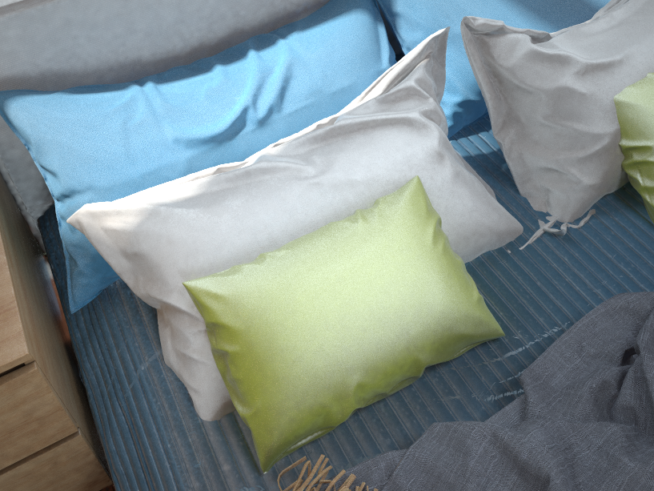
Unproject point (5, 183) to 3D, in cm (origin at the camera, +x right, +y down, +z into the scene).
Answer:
(-73, -14, 158)

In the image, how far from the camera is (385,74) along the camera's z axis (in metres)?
1.40

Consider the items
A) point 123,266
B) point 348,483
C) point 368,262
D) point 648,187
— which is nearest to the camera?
point 348,483

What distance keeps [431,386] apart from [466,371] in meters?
0.07

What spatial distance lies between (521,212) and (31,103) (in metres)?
1.01

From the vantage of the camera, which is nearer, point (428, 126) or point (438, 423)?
point (438, 423)

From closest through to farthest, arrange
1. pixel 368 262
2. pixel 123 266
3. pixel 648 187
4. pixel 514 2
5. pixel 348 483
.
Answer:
pixel 348 483, pixel 368 262, pixel 123 266, pixel 648 187, pixel 514 2

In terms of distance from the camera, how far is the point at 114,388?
4.47ft

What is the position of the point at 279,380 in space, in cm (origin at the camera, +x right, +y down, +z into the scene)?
(-7, 21, 115)

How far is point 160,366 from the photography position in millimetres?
1326

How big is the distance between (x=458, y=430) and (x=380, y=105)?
0.61 meters

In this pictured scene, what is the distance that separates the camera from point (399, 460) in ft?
3.66

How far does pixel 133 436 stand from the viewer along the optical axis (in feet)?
4.27

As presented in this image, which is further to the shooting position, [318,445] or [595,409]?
[318,445]

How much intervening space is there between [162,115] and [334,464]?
707mm

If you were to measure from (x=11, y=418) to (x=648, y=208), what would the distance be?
124 cm

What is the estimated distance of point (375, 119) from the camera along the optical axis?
1.33m

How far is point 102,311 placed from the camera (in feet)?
4.71

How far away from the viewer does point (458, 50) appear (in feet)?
5.15

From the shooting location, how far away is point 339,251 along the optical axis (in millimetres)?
1203

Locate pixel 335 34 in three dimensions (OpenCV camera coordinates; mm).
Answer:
(18, -464, 1498)

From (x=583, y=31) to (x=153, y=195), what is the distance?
3.22 ft

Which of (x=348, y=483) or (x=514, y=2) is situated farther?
(x=514, y=2)
